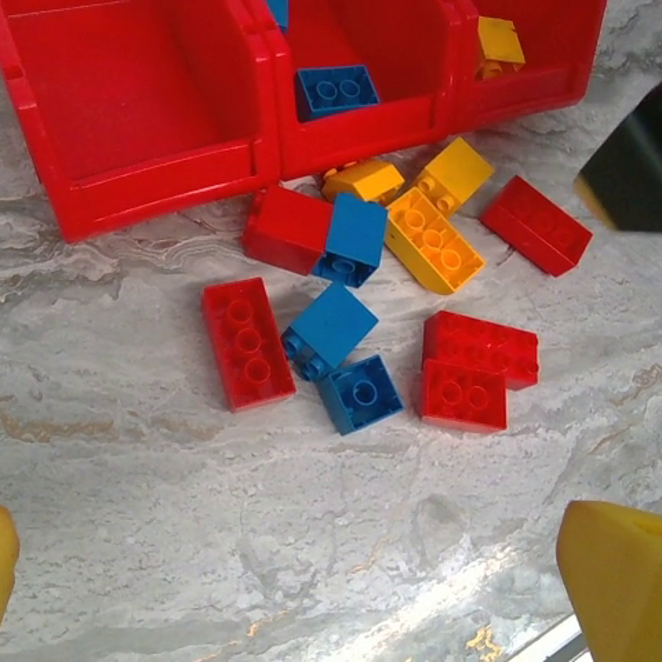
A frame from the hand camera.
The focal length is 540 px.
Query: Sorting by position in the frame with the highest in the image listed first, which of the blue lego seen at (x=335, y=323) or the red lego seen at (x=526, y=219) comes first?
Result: the red lego
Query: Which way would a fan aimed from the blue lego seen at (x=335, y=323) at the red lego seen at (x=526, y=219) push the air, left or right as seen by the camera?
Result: right
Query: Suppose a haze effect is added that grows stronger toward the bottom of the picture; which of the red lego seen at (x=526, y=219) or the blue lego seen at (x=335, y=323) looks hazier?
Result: the blue lego
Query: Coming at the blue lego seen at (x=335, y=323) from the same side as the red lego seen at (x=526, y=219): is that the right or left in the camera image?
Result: right
